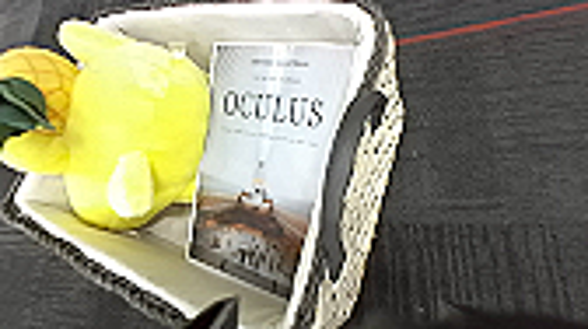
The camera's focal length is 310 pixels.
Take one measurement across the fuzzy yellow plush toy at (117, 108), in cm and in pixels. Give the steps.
Physical size ≈ 21.3 cm
Edges: (81, 219), (140, 43)
Apparent size = √((140 - 81)² + (219 - 43)²) = 186 px
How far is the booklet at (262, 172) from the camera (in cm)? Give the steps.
Physical size ≈ 25.7 cm
Edges: (245, 278), (284, 43)
Apparent size = √((284 - 245)² + (278 - 43)²) = 238 px
Depth = focal length × physical size / apparent size = 310 × 25.7 / 238 = 33.5 cm
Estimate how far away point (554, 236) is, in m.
0.308
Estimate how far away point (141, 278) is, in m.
0.275
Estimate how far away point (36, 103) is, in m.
0.277
